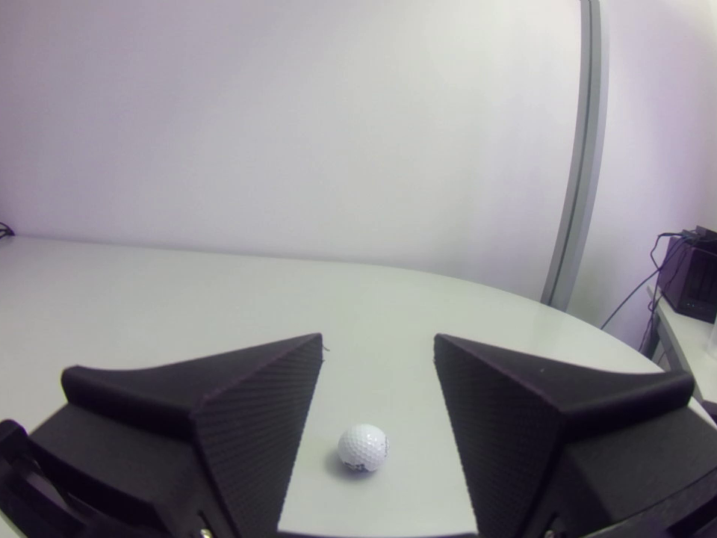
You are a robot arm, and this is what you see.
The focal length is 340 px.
Q1. Please identify which of point x=254, y=119 and the ball seen at x=363, y=447 is nearest the camera.
A1. The ball seen at x=363, y=447.

Q2. How far is point x=140, y=193 from me, looking through this camera?
A2. 27.7 inches.

Q3. Using depth, how far is the ball seen at x=363, y=447 from point x=601, y=57?
A3. 30.7 inches.

Q4. Need to know if point x=561, y=96 is further from the camera than point x=601, y=57.
A4. Yes.

